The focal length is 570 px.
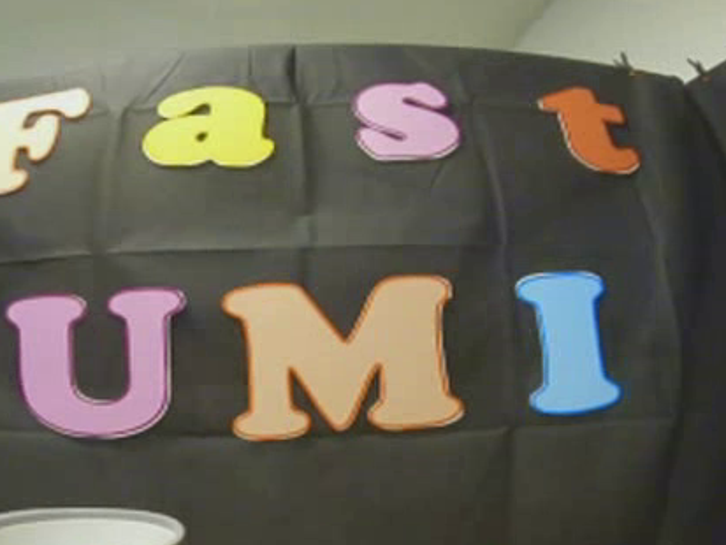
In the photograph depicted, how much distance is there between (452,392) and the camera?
682 millimetres

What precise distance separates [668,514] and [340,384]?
0.580 metres

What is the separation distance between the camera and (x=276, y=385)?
647 millimetres

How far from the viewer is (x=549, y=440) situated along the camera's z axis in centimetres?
68.7

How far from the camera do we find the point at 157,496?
590 mm

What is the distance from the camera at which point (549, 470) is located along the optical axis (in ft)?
2.227

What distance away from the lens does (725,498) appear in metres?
0.704

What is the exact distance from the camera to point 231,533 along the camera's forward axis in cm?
59.4

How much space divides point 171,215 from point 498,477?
567 mm

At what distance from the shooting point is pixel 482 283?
724 mm

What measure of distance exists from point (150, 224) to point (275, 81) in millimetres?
300

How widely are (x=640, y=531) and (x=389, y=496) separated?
0.415m

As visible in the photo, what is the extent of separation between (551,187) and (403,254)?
0.262m

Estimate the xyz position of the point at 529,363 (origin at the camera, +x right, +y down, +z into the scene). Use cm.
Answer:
(22.2, 12.7, 70.9)

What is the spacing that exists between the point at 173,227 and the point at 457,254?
367 millimetres

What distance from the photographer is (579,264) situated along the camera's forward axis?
2.501 feet

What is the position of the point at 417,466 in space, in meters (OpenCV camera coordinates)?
(0.074, 0.266, 0.651)

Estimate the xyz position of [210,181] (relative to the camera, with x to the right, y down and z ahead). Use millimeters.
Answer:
(-193, -138, 704)
